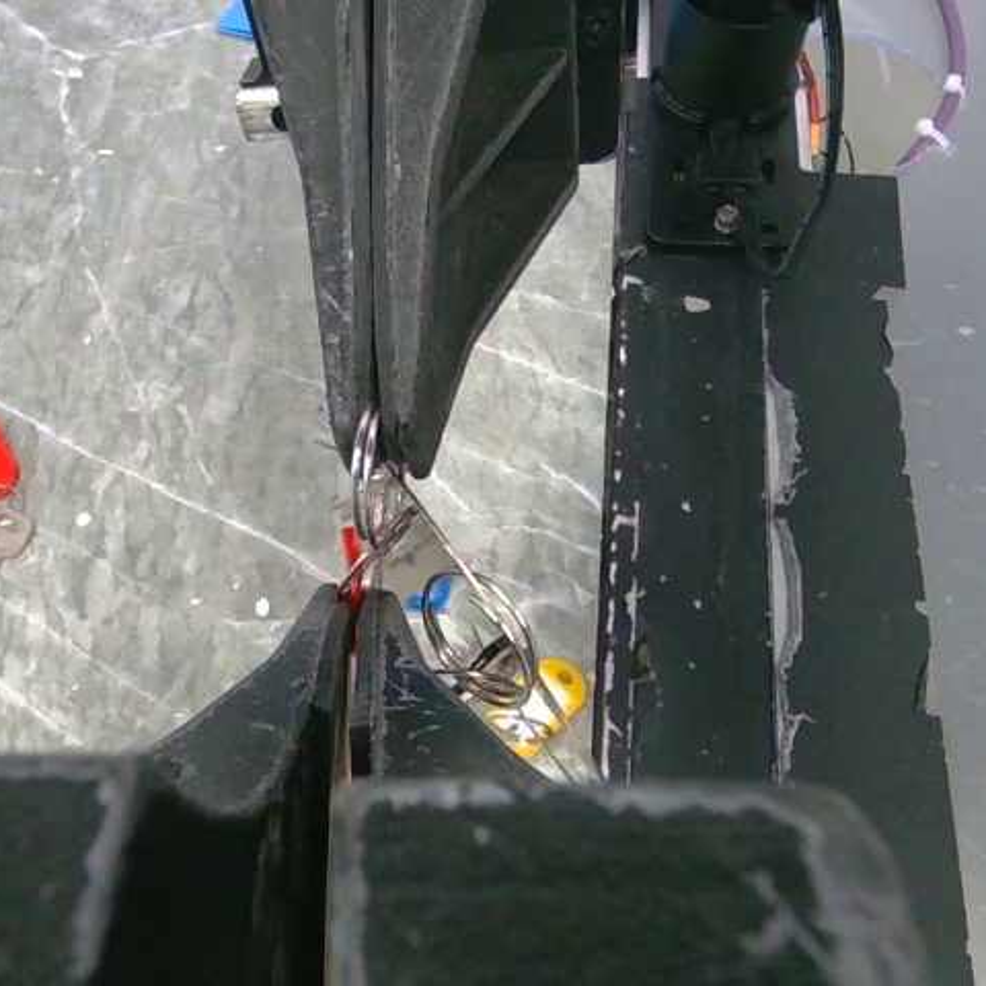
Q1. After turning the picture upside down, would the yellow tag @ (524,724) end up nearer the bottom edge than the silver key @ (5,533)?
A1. no

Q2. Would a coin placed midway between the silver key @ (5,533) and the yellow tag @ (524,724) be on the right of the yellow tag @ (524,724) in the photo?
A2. no

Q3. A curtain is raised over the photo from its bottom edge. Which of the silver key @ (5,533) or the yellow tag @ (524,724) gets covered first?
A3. the yellow tag

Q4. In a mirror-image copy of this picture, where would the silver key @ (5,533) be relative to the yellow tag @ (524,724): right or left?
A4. right

